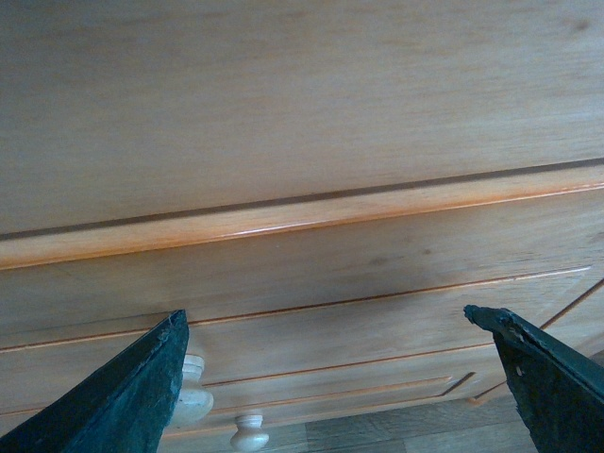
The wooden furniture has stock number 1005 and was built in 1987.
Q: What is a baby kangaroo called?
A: a joey
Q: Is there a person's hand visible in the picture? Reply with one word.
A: No
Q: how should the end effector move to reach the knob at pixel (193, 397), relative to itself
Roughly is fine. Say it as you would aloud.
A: forty-one millimetres left, thirty-three millimetres down and two millimetres back
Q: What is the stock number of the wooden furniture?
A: 1005
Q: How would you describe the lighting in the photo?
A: fairly dim and soft
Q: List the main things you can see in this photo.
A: wooden drawers, pale round knobs, two dark gripper fingers, floor
